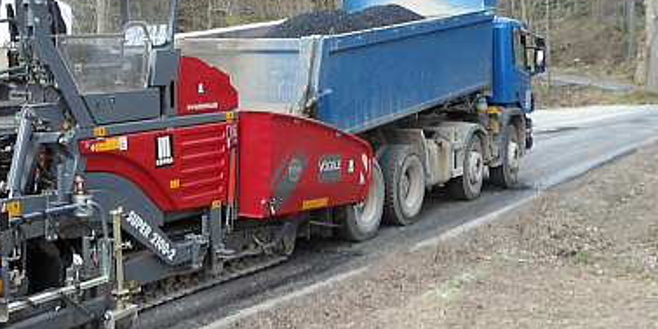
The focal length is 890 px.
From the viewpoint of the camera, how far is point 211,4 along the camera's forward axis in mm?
21086

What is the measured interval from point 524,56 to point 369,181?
4938 mm

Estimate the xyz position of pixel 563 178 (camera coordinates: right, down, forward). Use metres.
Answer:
(3.38, 0.21, 13.67)

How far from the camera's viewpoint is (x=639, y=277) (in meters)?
8.08

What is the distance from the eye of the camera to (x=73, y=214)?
569 centimetres

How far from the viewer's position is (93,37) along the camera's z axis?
20.0ft

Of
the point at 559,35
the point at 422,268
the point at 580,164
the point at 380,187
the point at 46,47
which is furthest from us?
the point at 559,35

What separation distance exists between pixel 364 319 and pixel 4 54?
10.8 feet

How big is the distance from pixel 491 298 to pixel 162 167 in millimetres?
2733

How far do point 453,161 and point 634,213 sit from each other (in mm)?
2119

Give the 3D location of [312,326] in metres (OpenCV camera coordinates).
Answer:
(-0.13, 1.19, 6.57)

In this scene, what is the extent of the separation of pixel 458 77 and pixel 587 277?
13.5 feet

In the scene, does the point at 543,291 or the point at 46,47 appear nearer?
the point at 46,47

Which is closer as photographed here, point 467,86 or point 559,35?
point 467,86

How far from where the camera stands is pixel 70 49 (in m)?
5.87

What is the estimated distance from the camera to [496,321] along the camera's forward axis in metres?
6.53

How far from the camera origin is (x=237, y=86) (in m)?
8.82

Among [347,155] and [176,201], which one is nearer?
[176,201]

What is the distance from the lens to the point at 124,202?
6250 mm

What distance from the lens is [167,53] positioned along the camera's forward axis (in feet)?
21.6

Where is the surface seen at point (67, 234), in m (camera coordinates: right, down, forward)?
(-1.75, 0.46, 5.75)

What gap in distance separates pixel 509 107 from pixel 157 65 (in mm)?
7408

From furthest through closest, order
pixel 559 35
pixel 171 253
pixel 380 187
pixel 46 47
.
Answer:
pixel 559 35 → pixel 380 187 → pixel 171 253 → pixel 46 47
